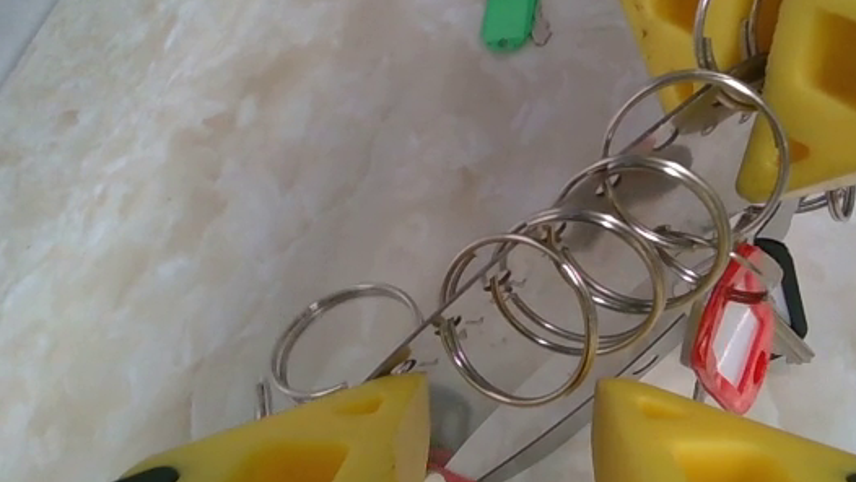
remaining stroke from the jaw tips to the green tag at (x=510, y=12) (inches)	8.1
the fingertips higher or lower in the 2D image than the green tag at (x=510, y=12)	lower
